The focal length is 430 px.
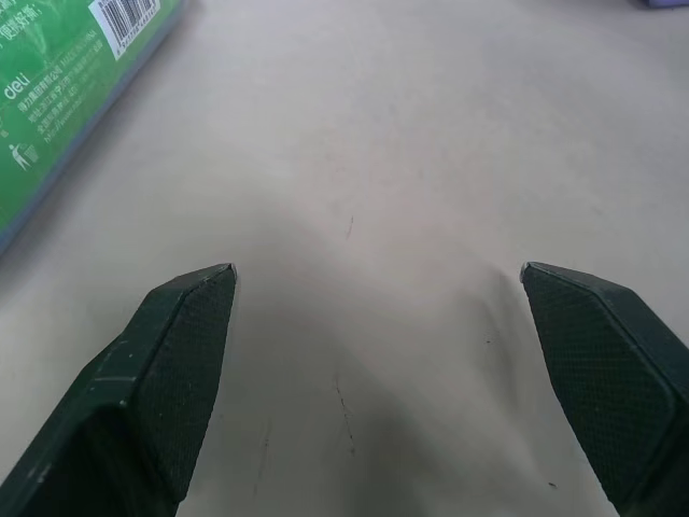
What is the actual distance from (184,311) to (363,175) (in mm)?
78

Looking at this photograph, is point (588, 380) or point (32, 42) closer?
point (588, 380)

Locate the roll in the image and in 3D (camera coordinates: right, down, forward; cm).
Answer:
(66, 97), at (-7.4, -4.4, 11.2)

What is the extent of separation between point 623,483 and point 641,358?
0.021 metres

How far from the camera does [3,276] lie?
0.109 m

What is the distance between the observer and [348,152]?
0.448ft

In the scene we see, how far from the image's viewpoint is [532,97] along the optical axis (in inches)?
6.05

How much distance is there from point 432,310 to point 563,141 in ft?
0.271

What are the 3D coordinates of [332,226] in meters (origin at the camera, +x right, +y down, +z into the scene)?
(-0.004, -0.010, 0.122)

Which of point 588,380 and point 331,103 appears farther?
point 331,103

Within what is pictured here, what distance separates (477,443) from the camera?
0.303 feet

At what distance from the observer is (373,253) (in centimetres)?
11.7

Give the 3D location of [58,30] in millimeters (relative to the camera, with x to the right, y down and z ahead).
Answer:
(-74, -59, 108)

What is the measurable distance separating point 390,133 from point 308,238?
0.050 meters

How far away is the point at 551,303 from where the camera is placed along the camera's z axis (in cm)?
8.7

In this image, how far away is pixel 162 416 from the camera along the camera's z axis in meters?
0.063

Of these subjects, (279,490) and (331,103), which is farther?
(331,103)

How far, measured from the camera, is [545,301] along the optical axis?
0.090 meters
